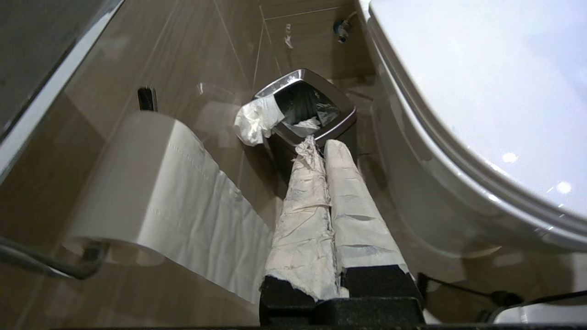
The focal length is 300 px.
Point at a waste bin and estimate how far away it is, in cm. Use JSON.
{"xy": [308, 97], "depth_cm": 76.7}
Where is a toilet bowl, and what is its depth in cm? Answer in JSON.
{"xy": [479, 107], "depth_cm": 38.0}
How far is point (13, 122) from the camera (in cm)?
10.2
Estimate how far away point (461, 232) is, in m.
0.65
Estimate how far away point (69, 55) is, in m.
0.12
